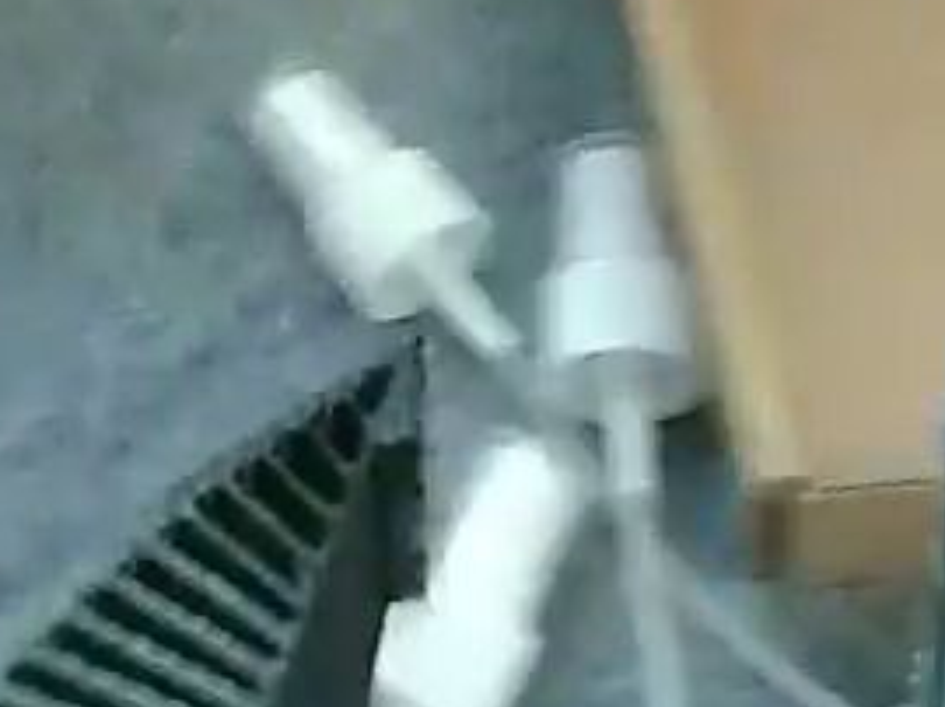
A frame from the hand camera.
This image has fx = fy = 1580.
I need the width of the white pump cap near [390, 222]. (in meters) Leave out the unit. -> 0.021
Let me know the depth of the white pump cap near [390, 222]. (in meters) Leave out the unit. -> 0.240
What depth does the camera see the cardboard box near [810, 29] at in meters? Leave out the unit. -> 0.266
